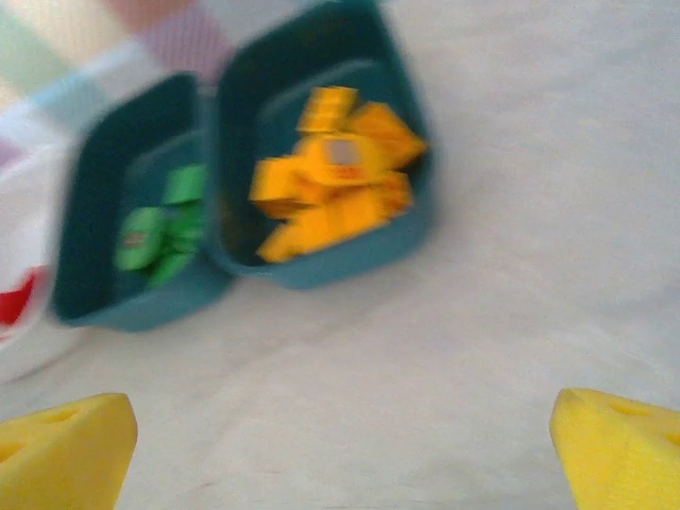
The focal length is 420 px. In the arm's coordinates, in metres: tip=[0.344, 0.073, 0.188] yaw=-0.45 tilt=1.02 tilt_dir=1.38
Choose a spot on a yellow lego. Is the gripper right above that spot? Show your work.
Yellow lego: pixel (320, 175)
Where the gripper would land: (460, 458)
Gap right in the picture ≈ -0.059 m
Gap up in the picture ≈ 0.173 m
Picture right, in the arm's axes = (cos(yaw), sin(yaw)) = (cos(-0.45), sin(-0.45)) = (0.900, -0.435)
Picture up, in the arm's axes = (-sin(yaw), cos(yaw)) = (0.435, 0.900)
Move = gap right × picture right + gap up × picture up = -0.059 × (0.900, -0.435) + 0.173 × (0.435, 0.900) = (0.022, 0.181) m
Target = tip + move = (0.344, 0.073) + (0.022, 0.181) = (0.366, 0.254) m
Distance to move = √(0.022² + 0.181²) = 0.182 m
Lined up (within 0.02 m)? 0.182 ≥ 0.02, so no
